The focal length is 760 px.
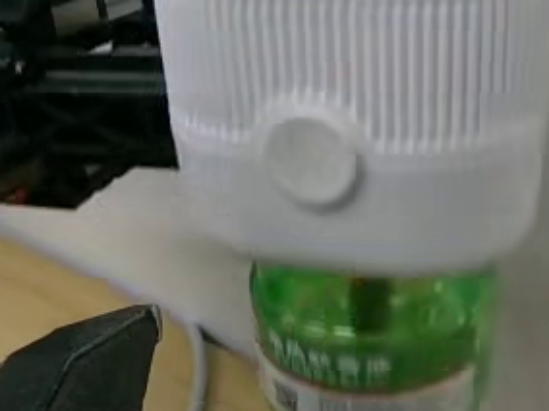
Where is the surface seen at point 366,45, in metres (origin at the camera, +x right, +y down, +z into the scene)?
(0.011, -0.019, 0.093)

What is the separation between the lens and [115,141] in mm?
184

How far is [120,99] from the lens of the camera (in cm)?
17.6

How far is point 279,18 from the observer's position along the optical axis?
0.096 metres

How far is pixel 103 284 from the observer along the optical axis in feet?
1.735

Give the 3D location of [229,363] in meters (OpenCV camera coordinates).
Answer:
(-0.025, 0.091, 0.432)

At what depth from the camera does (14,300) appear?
54.7 centimetres

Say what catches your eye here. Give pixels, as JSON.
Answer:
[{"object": "green liquid bottle", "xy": [374, 348]}]

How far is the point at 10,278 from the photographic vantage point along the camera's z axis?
0.570m

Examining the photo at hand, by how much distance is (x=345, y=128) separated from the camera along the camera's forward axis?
0.097 meters

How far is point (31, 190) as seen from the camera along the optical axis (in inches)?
7.90
